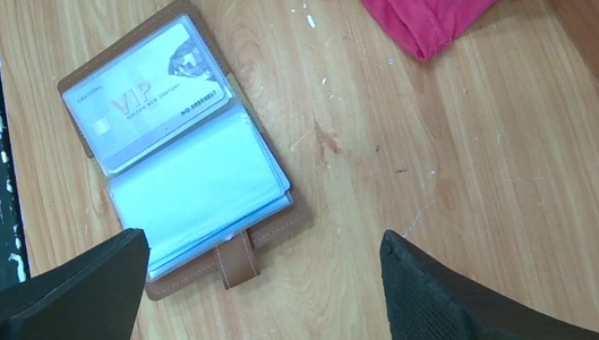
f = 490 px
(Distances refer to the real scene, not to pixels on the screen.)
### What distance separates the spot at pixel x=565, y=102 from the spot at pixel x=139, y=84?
9.6 inches

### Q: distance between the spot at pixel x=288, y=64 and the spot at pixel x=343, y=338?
6.4 inches

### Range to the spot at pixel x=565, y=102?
10.8 inches

